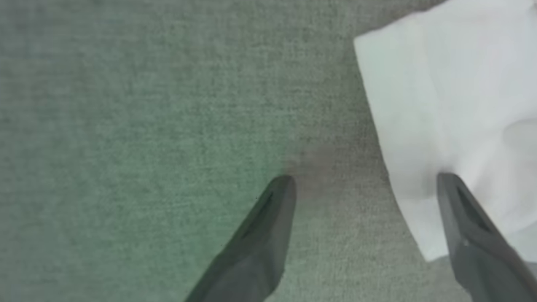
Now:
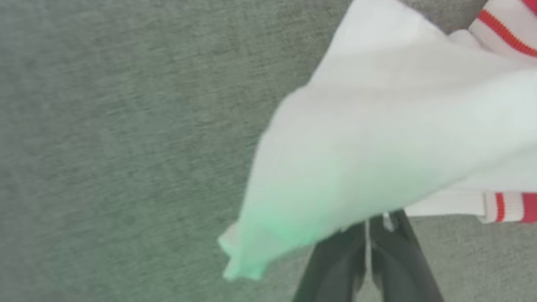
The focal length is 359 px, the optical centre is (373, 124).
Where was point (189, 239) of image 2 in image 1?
[44, 20]
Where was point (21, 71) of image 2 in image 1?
out of view
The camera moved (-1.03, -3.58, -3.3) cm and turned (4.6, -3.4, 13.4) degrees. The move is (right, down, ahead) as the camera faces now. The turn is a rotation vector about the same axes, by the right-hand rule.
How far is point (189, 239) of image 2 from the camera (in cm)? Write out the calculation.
Same point in image 1: (44, 20)
Lens distortion: too large to triangulate
Estimated depth ≈ 11.1 cm
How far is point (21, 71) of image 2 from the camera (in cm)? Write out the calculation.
Same point in image 1: out of view, so can't triangulate
Estimated depth ≈ 9.2 cm
